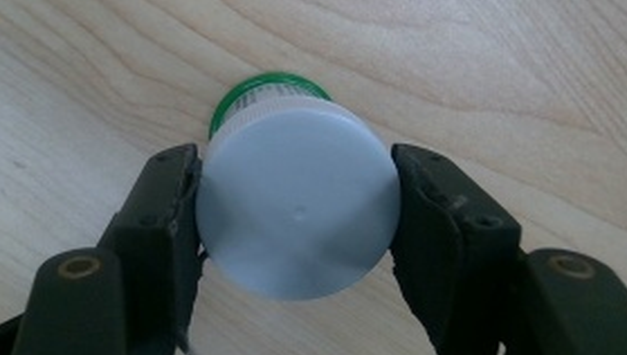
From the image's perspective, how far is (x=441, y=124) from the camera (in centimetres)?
14.9

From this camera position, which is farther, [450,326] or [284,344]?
[284,344]

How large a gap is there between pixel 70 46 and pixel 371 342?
0.442 ft

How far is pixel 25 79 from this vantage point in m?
0.13

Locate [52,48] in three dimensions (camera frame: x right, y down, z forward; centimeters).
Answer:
(-7.3, -3.6, 12.7)

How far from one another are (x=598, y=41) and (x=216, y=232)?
0.409 feet

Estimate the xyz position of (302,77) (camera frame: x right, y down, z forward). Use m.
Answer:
(-0.003, -0.029, 0.139)

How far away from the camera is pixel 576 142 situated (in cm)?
15.6

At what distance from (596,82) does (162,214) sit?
5.33 inches

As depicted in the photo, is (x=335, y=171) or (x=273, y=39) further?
(x=273, y=39)

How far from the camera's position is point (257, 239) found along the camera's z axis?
0.09 m

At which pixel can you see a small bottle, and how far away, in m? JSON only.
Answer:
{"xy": [297, 196], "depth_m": 0.085}

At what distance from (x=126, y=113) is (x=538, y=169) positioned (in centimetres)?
12.5

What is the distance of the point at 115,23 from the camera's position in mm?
127

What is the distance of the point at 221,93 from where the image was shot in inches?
5.42

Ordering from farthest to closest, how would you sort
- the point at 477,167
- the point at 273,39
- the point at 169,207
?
the point at 477,167, the point at 273,39, the point at 169,207

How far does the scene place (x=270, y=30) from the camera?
0.438 ft

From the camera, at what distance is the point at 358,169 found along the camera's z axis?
8.8 cm
